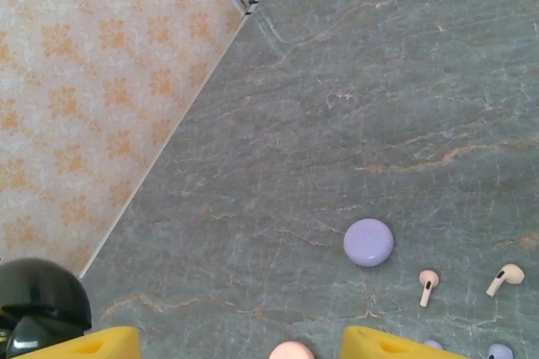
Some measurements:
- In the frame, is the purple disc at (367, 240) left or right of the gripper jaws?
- right
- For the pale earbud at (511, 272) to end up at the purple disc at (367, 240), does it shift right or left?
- left
